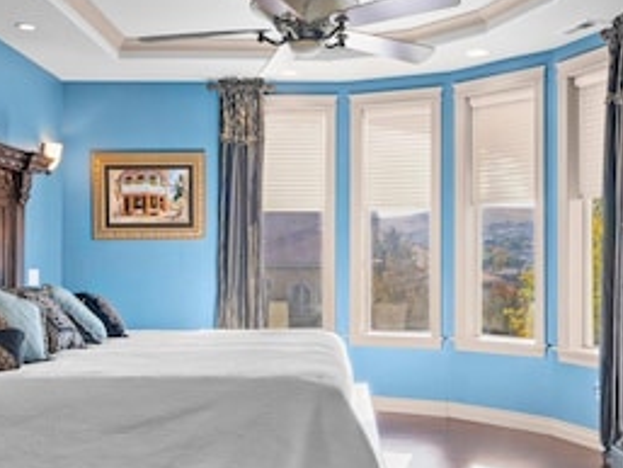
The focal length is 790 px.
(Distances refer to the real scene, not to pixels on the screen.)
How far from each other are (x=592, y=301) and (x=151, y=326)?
3349 millimetres

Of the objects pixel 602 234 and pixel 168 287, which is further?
pixel 168 287

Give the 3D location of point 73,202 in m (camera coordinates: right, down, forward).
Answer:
(-1.88, -0.25, 6.37)

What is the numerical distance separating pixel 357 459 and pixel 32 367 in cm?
143

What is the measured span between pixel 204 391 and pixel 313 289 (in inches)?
137

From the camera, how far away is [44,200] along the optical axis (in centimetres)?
601

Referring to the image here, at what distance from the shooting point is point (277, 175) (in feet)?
21.3

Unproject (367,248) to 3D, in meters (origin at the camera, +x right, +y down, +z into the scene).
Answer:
(0.45, 0.12, 6.37)

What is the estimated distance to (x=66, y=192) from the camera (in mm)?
6383

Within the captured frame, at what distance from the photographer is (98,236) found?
6.35 metres

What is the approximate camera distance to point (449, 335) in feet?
19.9

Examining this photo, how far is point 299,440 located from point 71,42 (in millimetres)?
3346

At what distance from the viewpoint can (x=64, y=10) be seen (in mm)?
4545

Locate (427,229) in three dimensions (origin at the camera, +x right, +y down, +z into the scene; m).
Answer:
(0.92, -0.03, 6.21)

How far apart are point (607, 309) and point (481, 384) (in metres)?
1.44

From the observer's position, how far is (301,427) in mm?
2960

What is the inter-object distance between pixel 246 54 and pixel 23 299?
257 centimetres

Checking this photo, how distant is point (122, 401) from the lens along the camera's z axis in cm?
298

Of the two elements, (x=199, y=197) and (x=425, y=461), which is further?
(x=199, y=197)

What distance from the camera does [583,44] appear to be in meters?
5.17

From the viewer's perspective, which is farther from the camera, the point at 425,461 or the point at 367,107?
the point at 367,107

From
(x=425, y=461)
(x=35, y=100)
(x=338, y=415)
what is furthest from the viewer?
(x=35, y=100)

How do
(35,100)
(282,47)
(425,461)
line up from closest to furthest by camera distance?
(282,47)
(425,461)
(35,100)
